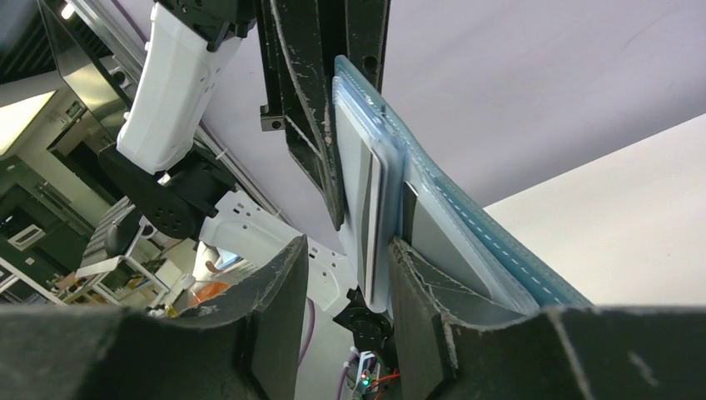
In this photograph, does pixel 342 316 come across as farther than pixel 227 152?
No

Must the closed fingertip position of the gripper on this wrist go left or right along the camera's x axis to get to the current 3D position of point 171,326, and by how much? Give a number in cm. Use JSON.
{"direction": "left", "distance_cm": 1.9}

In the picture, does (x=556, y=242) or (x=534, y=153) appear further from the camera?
(x=534, y=153)

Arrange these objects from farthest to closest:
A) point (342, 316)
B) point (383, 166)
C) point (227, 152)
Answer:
point (227, 152), point (342, 316), point (383, 166)

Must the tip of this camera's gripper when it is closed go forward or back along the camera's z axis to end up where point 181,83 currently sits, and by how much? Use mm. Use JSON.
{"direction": "forward", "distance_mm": 168}

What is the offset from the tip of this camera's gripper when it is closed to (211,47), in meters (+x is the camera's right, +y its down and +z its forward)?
(-0.111, -0.141, 0.140)

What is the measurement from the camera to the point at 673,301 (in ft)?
1.183

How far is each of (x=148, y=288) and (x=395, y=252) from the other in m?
4.947

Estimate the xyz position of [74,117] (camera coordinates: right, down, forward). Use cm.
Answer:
(-353.5, -106.5, 455.6)

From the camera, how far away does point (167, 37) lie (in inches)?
11.48

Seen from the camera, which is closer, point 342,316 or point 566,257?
point 342,316

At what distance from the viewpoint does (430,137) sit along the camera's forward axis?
66.1 centimetres

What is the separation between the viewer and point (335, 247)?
2.742ft

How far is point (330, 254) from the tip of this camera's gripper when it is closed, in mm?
304

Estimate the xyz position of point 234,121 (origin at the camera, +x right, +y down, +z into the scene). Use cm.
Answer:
(-23.3, -15.9, 71.5)

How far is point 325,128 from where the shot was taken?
0.569 feet

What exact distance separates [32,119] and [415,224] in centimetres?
578.9

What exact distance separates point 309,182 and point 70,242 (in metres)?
5.210

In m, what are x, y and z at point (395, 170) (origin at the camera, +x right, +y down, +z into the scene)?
(0.015, -0.011, 0.124)

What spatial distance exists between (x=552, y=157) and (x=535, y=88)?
13.3 centimetres

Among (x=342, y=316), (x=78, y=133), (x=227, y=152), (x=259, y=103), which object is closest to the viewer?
(x=342, y=316)

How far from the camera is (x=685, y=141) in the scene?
504mm

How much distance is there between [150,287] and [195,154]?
459.5cm

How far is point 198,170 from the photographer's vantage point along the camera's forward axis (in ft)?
1.387

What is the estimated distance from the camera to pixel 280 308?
0.081 meters

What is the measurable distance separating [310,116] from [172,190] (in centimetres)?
28.0

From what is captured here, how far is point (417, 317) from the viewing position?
0.255ft
